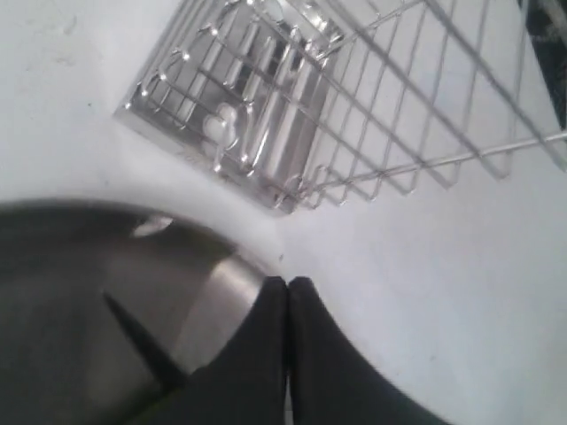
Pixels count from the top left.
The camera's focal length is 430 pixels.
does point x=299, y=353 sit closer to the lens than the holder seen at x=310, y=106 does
yes
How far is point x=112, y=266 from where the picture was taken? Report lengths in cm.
approx. 18.5 centimetres
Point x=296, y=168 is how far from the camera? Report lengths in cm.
approx. 28.1 centimetres
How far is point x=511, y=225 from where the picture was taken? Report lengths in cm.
approx. 44.1 centimetres
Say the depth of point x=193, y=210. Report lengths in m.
approx. 0.214 metres
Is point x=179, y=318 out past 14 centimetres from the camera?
yes
